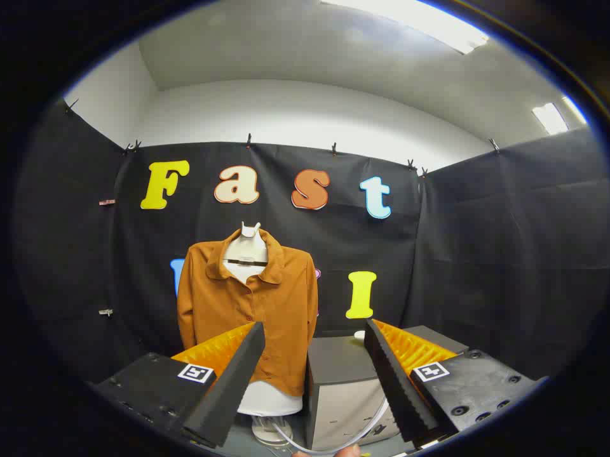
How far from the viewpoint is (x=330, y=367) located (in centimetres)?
45.3

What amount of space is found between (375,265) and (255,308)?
2.421 ft

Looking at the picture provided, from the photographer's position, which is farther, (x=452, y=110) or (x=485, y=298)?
(x=452, y=110)

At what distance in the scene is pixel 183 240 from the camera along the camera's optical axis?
3.000 ft

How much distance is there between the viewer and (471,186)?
82.4 centimetres

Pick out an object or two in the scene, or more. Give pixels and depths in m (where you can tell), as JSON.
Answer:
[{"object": "mannequin", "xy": [271, 400]}, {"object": "clear hose", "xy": [374, 421]}, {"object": "grey box", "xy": [344, 394]}, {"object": "shirt", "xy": [252, 311], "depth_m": 0.543}]

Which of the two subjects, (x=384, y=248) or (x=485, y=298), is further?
(x=384, y=248)

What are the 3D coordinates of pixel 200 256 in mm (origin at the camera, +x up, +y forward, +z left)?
(-93, 574, 320)

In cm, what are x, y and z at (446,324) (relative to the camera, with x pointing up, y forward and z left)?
(-58.6, 81.4, -75.6)

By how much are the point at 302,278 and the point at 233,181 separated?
2.331 feet

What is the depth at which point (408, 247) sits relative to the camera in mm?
1106

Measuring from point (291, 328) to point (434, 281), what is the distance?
2.858 feet

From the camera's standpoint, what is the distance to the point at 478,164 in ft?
2.531

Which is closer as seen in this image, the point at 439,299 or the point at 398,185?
the point at 439,299

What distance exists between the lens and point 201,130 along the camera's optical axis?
108.0 cm

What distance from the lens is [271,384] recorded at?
0.472 m

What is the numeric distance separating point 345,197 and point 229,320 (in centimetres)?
87.2

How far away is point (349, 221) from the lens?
42.15 inches
